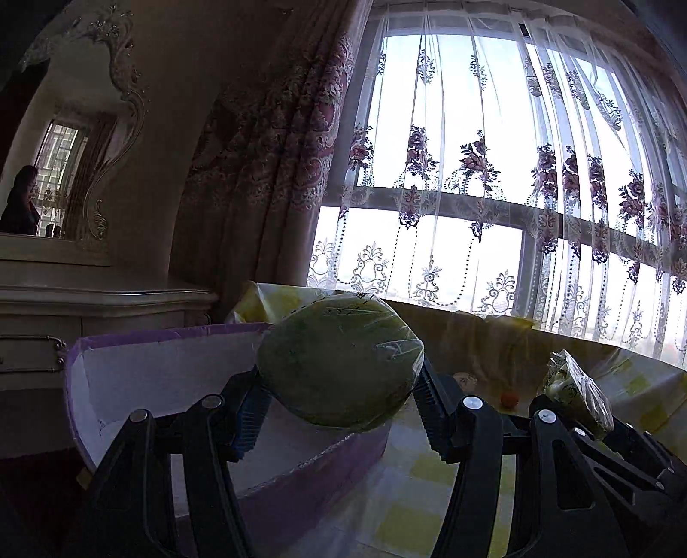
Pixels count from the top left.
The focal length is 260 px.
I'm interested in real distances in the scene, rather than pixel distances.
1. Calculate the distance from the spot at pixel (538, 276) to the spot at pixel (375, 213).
The straight-line distance between the spot at pixel (538, 276) and the spot at pixel (375, 213) is 21 inches.
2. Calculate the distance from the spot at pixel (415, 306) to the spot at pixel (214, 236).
The straight-line distance between the spot at pixel (415, 306) and the spot at pixel (214, 236) is 24 inches.
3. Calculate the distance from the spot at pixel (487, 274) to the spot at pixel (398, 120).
The straight-line distance between the spot at pixel (487, 274) and the spot at pixel (398, 120) is 23 inches.
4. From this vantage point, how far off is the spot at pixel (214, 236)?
The distance from the camera to the spot at pixel (214, 236) comes out to 29 inches.
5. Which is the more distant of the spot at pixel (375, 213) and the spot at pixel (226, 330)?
Checking the spot at pixel (375, 213) against the spot at pixel (226, 330), the farther from the camera turns out to be the spot at pixel (375, 213).
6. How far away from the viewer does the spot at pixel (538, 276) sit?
In this image, the depth of the spot at pixel (538, 276) is roughly 24 inches.
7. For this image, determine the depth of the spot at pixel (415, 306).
The range from the camera to the spot at pixel (415, 306) is 25 inches.
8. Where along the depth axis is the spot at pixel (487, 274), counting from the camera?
The camera sees the spot at pixel (487, 274) at a depth of 28 inches.
